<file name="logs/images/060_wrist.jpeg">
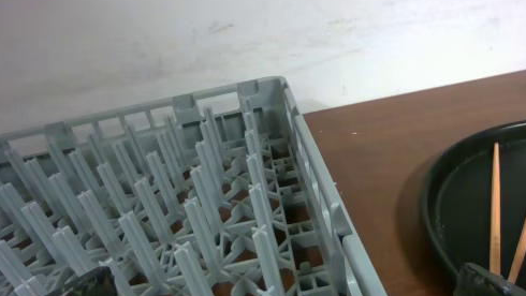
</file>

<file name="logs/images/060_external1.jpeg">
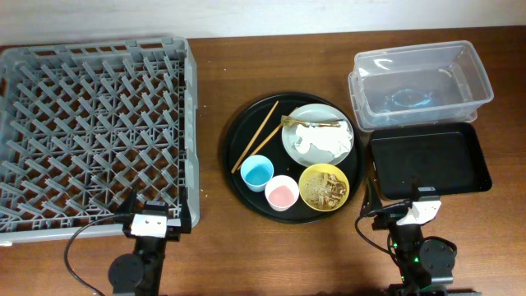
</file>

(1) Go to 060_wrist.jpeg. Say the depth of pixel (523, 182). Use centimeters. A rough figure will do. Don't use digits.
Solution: thirty-five centimetres
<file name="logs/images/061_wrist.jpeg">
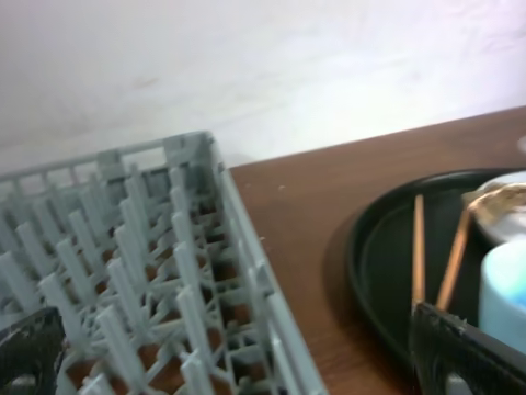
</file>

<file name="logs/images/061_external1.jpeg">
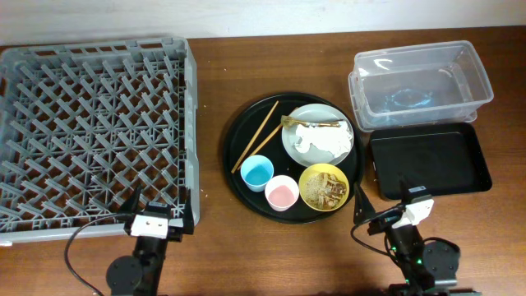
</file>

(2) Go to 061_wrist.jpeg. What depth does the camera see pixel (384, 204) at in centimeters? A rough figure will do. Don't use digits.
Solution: forty-four centimetres
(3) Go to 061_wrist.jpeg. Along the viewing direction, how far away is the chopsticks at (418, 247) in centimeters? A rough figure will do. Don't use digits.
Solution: thirty-eight centimetres
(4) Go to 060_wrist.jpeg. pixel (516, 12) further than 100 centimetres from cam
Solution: no
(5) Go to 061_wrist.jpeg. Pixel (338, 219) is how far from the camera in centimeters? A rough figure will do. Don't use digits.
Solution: forty-six centimetres
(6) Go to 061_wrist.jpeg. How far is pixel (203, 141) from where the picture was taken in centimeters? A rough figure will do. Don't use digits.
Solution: fifty centimetres
